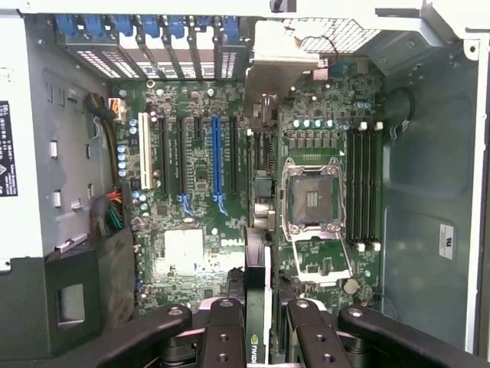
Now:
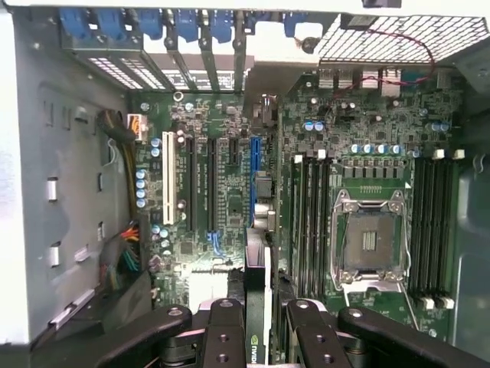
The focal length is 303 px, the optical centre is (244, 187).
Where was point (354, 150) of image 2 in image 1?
[297, 125]
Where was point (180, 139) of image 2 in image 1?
[153, 119]
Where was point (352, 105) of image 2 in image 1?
[293, 88]
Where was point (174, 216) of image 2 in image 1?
[150, 183]
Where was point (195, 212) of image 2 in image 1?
[168, 180]
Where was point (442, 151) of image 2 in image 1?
[365, 123]
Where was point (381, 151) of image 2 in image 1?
[318, 125]
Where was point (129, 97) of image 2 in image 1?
[109, 85]
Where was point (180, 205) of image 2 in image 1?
[155, 174]
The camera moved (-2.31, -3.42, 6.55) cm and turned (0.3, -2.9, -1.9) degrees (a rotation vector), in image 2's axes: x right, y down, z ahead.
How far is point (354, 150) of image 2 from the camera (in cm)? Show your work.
Same point in image 1: (297, 125)
Lens distortion: small
Without the rotation = (297, 125) rotated by (-0.3, 2.9, 1.9) degrees = (315, 128)
Parallax in x = 315 - 354 = -39 px
Pixels from centre = 315 - 244 = 71 px
Depth = (focal length * move right - pixels from centre * move ahead) / parallax = (303 * (-2.31) - 71 * 6.55) / (-39) = (-699.93 - 465.05) / (-39) = -1164.98 / (-39) = 29.9 cm
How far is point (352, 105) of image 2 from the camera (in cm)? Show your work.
Same point in image 1: (293, 88)
Lens distortion: small
Without the rotation = (293, 88) rotated by (-0.3, 2.9, 1.9) degrees = (312, 91)
Parallax in x = 312 - 352 = -40 px
Pixels from centre = 312 - 244 = 68 px
Depth = (focal length * move right - pixels from centre * move ahead) / parallax = (303 * (-2.31) - 68 * 6.55) / (-40) = (-699.93 - 445.4) / (-40) = -1145.33 / (-40) = 28.6 cm
